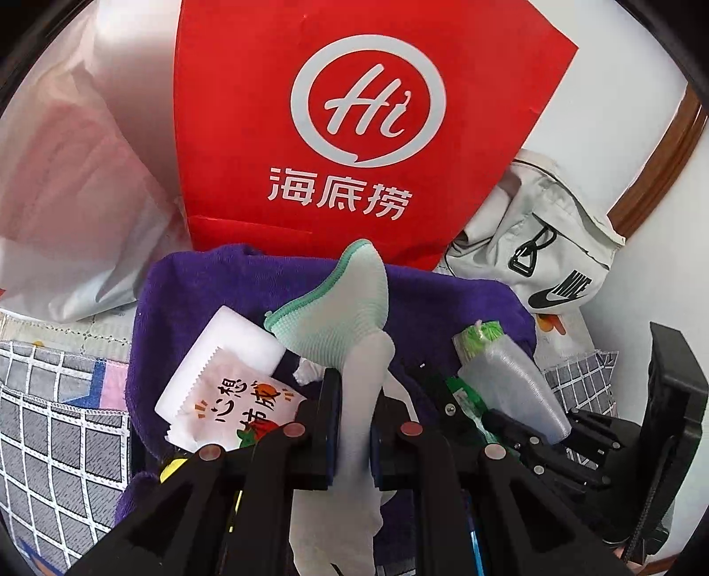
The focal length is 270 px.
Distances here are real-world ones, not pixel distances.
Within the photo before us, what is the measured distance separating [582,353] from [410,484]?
1.490 ft

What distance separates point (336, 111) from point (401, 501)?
0.248 meters

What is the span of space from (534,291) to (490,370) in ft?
0.555

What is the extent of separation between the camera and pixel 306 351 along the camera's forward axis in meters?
0.130

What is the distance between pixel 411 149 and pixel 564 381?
1.155 ft

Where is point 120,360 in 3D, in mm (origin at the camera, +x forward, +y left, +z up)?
(146, 171, -40)

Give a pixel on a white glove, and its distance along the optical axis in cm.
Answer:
(355, 310), 13.2 cm

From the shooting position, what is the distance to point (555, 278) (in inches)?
9.80

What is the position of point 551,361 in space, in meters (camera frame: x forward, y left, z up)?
(0.288, -0.273, -0.073)

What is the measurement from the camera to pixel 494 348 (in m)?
0.165

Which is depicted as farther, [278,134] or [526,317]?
[526,317]

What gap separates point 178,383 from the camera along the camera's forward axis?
12.4cm

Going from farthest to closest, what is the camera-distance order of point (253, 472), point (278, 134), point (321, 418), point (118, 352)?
1. point (118, 352)
2. point (278, 134)
3. point (321, 418)
4. point (253, 472)

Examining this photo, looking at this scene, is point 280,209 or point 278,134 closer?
point 278,134

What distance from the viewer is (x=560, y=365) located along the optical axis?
11.40 inches

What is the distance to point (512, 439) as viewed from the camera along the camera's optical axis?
14.4 centimetres

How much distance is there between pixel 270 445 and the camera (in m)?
0.070

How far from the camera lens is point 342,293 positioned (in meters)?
0.136
